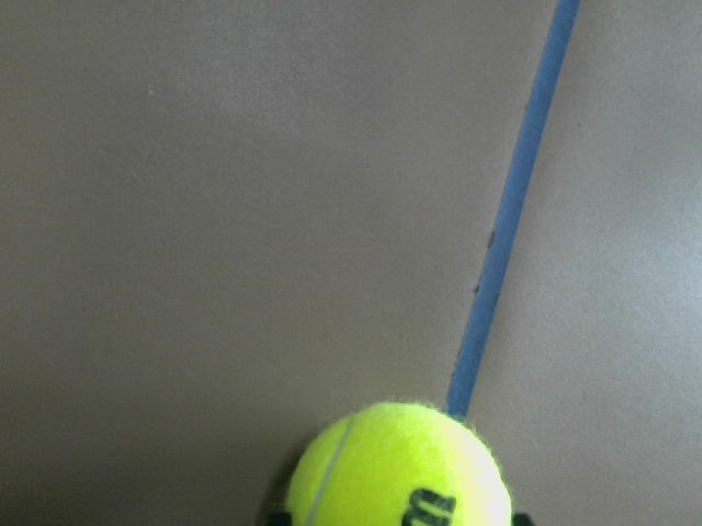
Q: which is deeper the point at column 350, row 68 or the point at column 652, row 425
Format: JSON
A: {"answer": "point at column 652, row 425"}
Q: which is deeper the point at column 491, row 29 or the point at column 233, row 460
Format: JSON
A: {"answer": "point at column 491, row 29"}
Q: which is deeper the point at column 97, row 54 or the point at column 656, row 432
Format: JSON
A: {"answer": "point at column 656, row 432"}
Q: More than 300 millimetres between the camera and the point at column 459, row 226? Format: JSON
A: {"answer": false}
